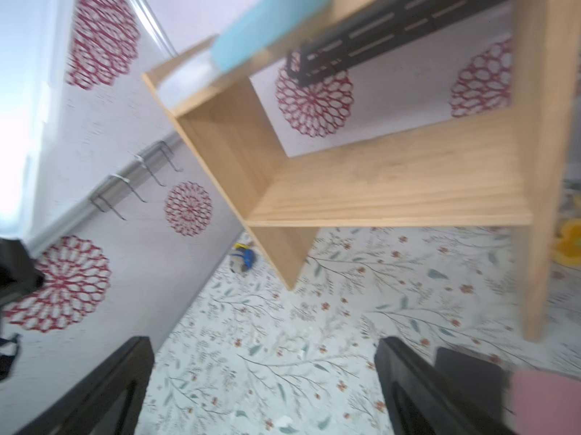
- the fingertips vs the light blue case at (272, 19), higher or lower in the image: lower
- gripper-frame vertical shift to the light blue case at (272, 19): up: 12cm
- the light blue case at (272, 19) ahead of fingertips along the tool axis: 12cm
